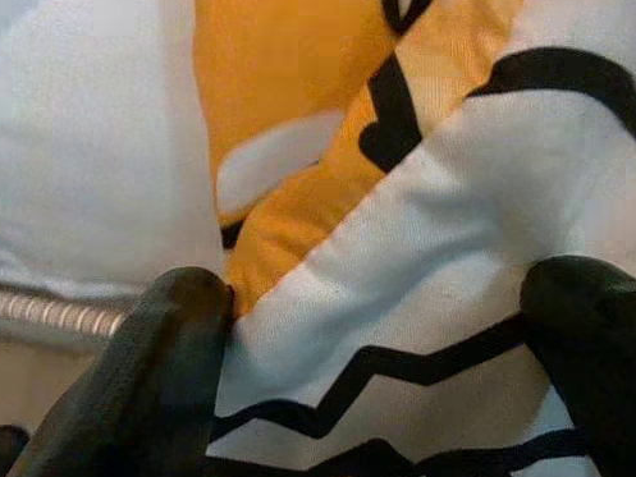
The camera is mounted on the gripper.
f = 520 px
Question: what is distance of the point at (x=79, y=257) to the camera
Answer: ~14.9cm.

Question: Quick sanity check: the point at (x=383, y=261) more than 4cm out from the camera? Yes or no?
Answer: Yes.

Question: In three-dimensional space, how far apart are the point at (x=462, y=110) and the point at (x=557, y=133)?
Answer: ~1.6cm.

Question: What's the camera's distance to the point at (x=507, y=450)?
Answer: ~10.3cm.

